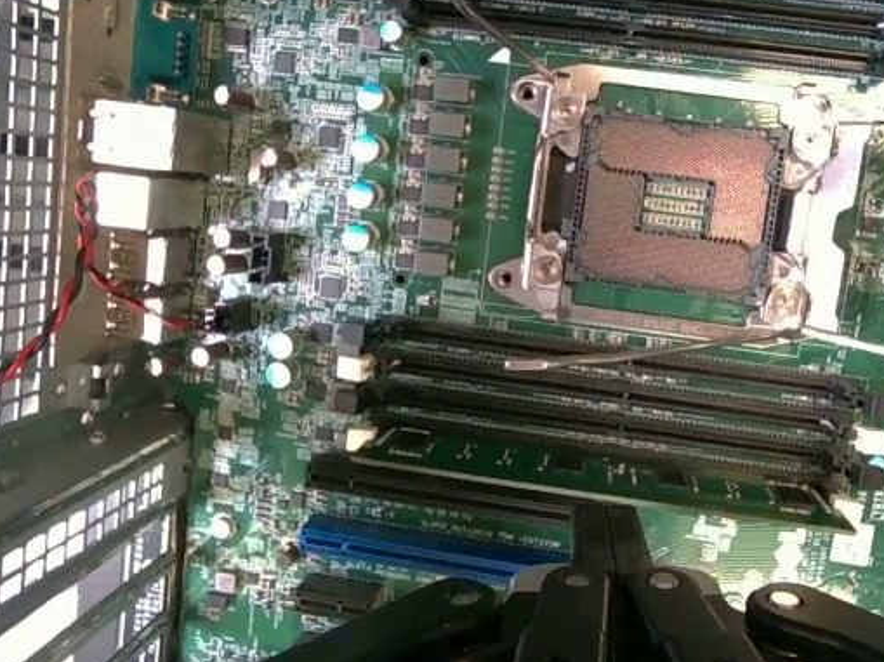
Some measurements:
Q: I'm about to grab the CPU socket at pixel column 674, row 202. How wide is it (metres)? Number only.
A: 0.058
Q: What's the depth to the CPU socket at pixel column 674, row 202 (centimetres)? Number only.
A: 20.3
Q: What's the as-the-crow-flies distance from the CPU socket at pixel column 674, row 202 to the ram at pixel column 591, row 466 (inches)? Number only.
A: 3.2
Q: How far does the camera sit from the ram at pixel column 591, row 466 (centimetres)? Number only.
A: 20.0
